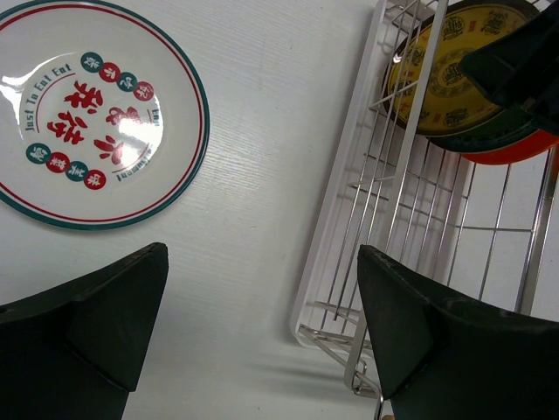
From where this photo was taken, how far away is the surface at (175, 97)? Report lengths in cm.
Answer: 33.2 cm
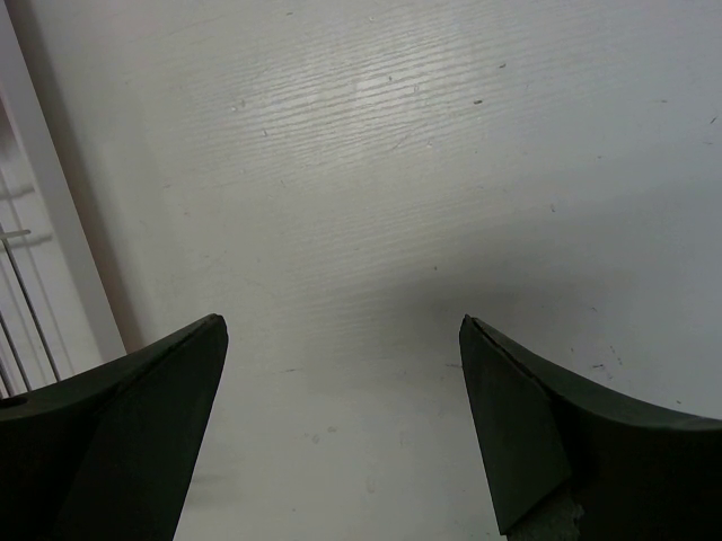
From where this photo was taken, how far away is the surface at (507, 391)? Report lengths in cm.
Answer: 10.4 cm
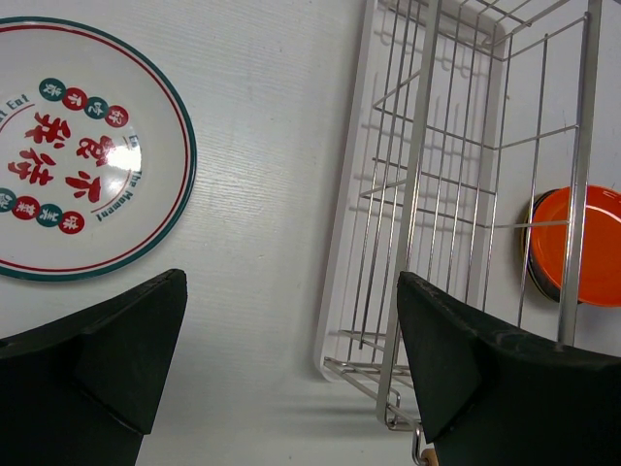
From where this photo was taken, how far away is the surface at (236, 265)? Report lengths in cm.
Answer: 36.0 cm
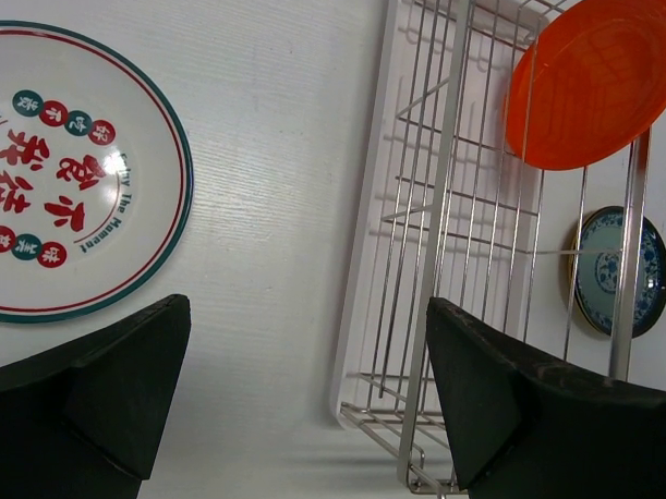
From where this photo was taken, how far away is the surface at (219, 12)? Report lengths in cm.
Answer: 35.6 cm
